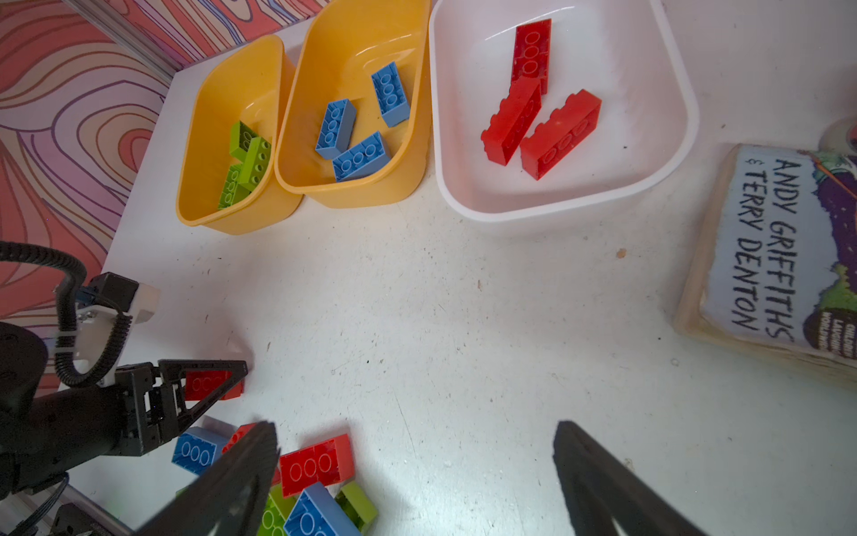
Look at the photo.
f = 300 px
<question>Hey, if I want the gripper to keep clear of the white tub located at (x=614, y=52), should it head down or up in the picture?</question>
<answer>Down.</answer>
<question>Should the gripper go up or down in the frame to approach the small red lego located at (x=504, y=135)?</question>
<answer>Up.</answer>
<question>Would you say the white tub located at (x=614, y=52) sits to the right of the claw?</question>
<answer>Yes.</answer>
